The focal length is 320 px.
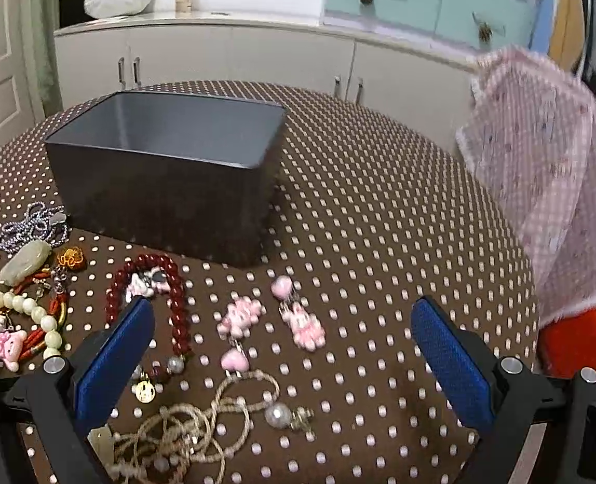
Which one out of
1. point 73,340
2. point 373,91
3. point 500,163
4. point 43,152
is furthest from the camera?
point 373,91

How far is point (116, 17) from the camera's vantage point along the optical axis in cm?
94.1

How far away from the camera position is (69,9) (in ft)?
4.482

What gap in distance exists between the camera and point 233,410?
0.405ft

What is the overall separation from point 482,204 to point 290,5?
1257 millimetres

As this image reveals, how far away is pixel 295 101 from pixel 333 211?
0.240m

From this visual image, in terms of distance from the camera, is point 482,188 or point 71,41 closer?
point 482,188

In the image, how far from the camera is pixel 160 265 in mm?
169

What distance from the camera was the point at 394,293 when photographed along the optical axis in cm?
18.5

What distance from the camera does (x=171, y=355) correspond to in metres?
0.139

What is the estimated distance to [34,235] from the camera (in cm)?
17.2

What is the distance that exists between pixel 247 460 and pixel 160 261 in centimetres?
11.4

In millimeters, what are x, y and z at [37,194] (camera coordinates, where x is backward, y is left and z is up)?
(-203, 219, 34)

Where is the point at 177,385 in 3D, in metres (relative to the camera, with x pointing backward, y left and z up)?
(-0.129, 0.054, -0.067)

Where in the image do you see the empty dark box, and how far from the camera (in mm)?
[174, 162], 142 mm

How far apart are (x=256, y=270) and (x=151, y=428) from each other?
0.350 feet

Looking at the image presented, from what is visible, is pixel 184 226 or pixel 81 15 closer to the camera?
pixel 184 226

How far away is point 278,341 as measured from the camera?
0.155m
